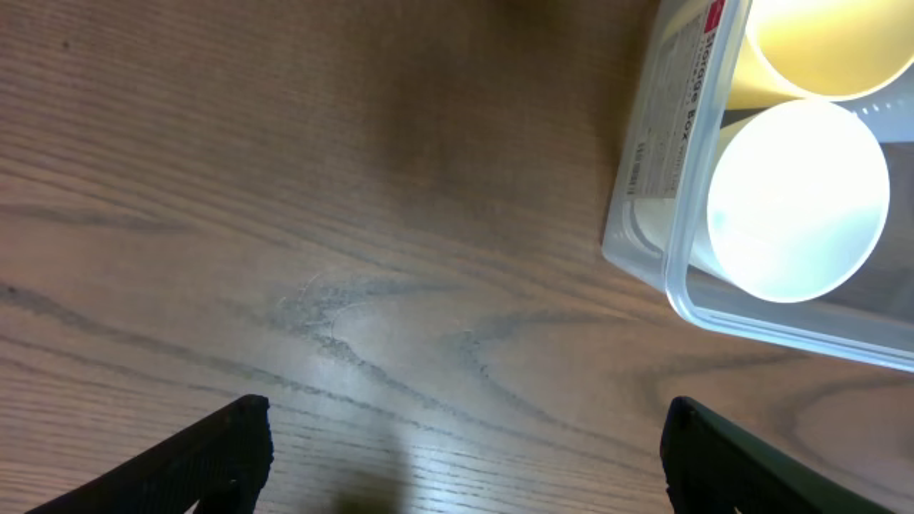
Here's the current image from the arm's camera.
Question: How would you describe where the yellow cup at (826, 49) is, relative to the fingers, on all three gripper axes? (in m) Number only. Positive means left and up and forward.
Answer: -0.153, +0.068, +0.142

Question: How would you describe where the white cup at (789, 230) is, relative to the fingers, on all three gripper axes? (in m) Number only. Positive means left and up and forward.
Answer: -0.133, +0.002, +0.102

